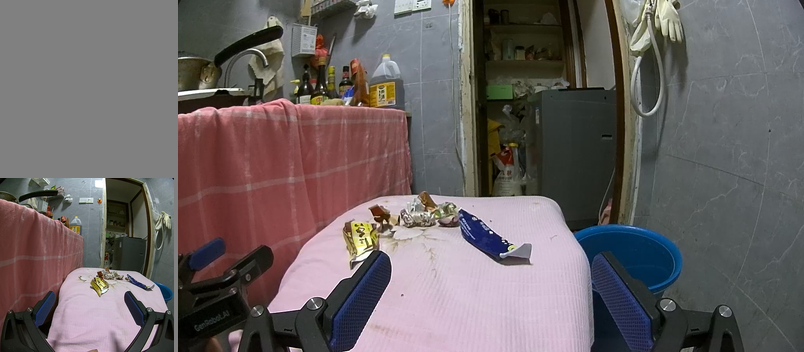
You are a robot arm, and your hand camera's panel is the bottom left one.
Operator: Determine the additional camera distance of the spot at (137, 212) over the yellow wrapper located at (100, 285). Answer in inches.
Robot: 41.5
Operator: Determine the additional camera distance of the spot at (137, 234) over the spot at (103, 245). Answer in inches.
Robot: 24.9
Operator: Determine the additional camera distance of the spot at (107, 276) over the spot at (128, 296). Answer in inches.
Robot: 11.2
